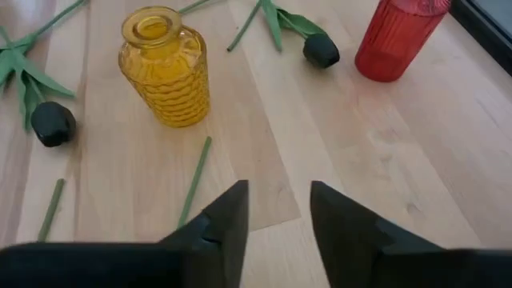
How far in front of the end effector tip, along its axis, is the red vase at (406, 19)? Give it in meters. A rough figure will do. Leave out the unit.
0.16
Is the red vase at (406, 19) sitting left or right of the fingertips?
right
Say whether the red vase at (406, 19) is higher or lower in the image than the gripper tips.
higher
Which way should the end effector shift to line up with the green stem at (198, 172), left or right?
left
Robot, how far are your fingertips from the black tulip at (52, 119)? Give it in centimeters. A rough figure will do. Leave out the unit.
24
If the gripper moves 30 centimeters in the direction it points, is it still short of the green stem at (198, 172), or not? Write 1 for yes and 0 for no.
0
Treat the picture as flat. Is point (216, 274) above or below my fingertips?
below
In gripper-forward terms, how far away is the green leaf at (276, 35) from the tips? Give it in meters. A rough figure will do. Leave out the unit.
0.26
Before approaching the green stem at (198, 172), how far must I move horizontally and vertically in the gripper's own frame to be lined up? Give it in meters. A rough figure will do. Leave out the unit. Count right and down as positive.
[-0.07, 0.05]
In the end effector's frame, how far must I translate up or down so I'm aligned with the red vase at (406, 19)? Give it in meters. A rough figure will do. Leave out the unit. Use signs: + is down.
-0.08
